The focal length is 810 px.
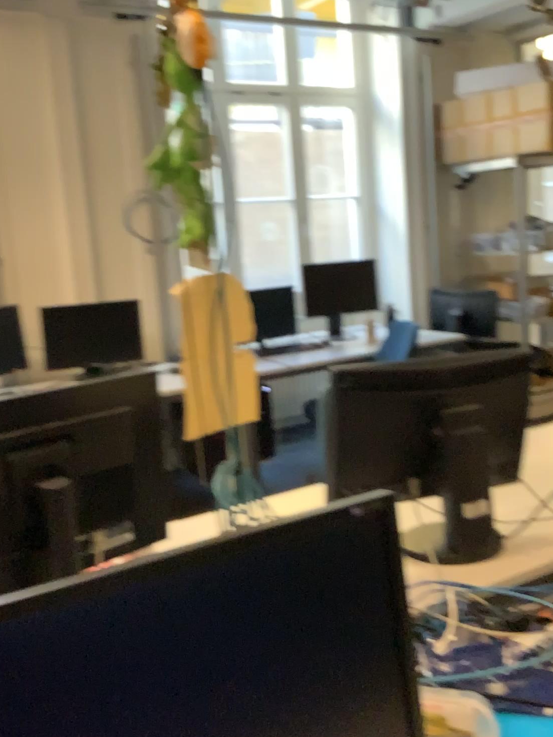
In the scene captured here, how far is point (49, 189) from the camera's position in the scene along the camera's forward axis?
15.4ft

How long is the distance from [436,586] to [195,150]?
1.00m

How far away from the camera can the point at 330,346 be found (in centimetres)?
473

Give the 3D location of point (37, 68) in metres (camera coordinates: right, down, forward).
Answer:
(-1.36, -1.70, 4.57)

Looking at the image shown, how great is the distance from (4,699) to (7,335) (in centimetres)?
385

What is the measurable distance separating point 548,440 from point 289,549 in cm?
184

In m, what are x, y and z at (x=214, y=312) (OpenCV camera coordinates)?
(-0.11, -0.10, 1.48)

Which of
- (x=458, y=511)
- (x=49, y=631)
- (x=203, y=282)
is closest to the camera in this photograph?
(x=49, y=631)

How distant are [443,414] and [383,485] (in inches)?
8.7

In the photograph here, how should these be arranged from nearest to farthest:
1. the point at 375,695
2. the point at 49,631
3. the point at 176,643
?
1. the point at 49,631
2. the point at 176,643
3. the point at 375,695

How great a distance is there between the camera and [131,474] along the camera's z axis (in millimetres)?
1613

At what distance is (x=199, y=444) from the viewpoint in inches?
58.7

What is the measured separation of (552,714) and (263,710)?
607 mm

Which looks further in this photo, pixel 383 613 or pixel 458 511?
pixel 458 511

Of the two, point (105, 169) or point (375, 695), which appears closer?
point (375, 695)

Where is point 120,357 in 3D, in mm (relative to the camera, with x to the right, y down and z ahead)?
(-884, -62, 4622)

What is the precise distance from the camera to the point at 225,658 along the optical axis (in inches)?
32.8

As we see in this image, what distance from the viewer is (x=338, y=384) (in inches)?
71.7

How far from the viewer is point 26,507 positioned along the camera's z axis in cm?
146

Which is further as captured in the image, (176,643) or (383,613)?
(383,613)

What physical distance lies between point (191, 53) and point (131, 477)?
807 mm

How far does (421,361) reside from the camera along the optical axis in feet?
6.24

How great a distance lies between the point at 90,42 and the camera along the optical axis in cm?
473
